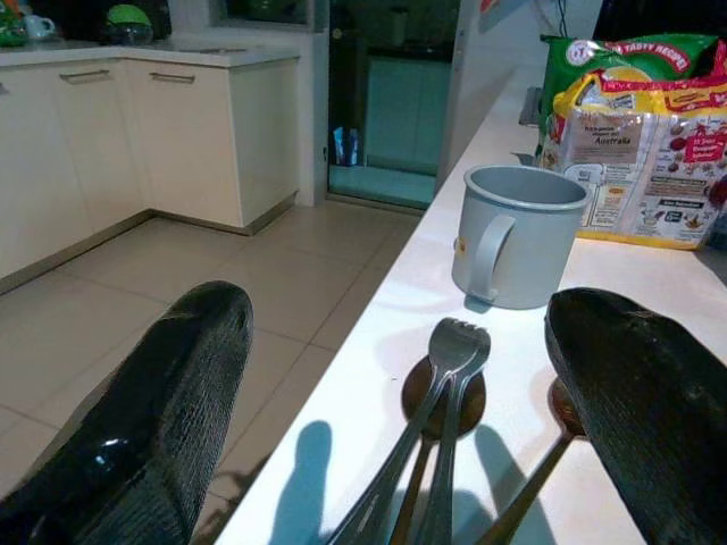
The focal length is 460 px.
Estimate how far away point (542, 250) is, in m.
0.287
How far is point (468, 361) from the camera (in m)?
0.238
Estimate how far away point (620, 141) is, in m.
0.378
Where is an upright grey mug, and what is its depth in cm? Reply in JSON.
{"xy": [514, 233], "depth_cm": 28.1}
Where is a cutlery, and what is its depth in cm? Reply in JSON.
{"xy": [444, 457], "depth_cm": 20.6}
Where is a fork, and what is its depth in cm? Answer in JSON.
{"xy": [437, 392], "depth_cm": 22.9}
